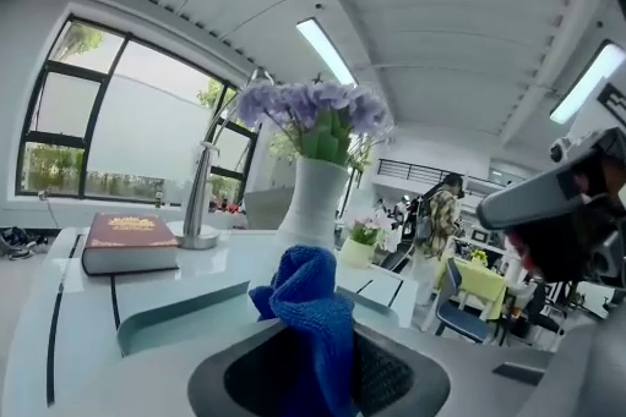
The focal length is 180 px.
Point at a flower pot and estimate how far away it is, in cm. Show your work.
Pixel: (354, 254)
Opposite edges: (342, 249), (371, 258)
Apparent span = √((371 − 342)² + (258 − 249)²) = 30 px
Actual span ≈ 9.9 cm
Distance from the camera = focal length × actual span ÷ apparent span = 180 × 9.9 ÷ 30 = 59.4 cm
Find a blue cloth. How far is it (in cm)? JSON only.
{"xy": [299, 296], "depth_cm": 8.6}
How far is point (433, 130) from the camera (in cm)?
290.8
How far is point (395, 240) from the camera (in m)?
0.568
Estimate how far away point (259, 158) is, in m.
3.260
